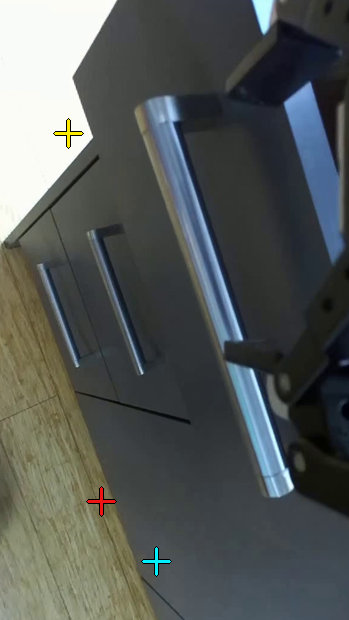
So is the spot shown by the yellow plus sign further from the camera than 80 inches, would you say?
No

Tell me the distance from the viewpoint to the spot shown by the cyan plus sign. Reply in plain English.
The spot shown by the cyan plus sign sits about 32.4 inches away.

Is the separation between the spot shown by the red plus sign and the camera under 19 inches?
No

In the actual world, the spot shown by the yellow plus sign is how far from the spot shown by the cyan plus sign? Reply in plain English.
Around 37.3 inches.

